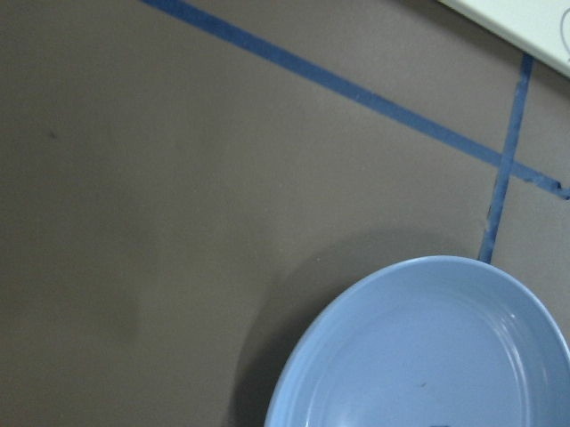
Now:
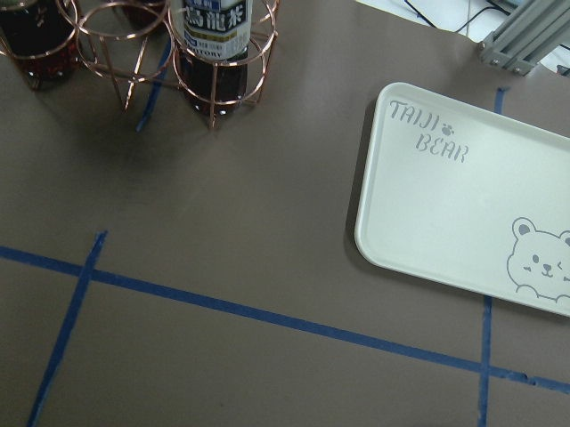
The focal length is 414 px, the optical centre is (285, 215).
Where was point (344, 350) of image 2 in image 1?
[294, 89]
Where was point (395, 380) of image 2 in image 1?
[372, 153]
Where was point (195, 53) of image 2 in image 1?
out of view
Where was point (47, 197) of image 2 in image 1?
out of view
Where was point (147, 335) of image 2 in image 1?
out of view
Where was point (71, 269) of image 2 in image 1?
out of view
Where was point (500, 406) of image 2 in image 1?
[518, 219]
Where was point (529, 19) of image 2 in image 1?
out of view
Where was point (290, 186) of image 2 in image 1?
out of view
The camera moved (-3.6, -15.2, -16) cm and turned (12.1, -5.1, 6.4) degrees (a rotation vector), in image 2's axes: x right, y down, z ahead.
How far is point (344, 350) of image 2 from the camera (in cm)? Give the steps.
Match in image 1: (294, 89)
Lens distortion: small
With the camera's turn undone = (294, 89) rotated by (-12.1, 5.1, -6.4) degrees = (321, 177)
Parallax in y = 177 - 350 = -173 px
Pixels from centre = 177 - 215 = -38 px
Depth = (focal length × move down - pixels from centre × move ahead) / parallax = (414 × (-15.2) - (-38) × (-16)) / (-173) = (-6292.8 - 608) / (-173) = -6900.8 / (-173) = 39.9 cm
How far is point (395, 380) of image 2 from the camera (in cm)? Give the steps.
Match in image 1: (372, 153)
Lens distortion: small
With the camera's turn undone = (372, 153) rotated by (-12.1, 5.1, -6.4) degrees = (407, 229)
Parallax in y = 229 - 380 = -151 px
Pixels from centre = 229 - 215 = 14 px
Depth = (focal length × move down - pixels from centre × move ahead) / parallax = (414 × (-15.2) - 14 × (-16)) / (-151) = (-6292.8 - (-224)) / (-151) = -6068.8 / (-151) = 40.2 cm
